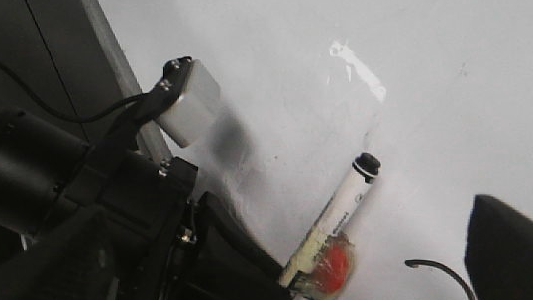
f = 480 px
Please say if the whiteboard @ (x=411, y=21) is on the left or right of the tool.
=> right
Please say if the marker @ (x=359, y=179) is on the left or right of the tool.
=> right
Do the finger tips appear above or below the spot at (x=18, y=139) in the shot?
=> below
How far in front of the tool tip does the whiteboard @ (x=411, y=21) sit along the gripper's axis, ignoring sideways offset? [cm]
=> roughly 20.4cm
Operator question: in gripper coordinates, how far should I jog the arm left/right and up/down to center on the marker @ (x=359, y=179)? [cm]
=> right: 4.1cm, down: 6.8cm
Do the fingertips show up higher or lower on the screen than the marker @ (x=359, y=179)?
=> lower
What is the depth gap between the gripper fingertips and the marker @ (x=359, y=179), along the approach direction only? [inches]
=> roughly 5.8in
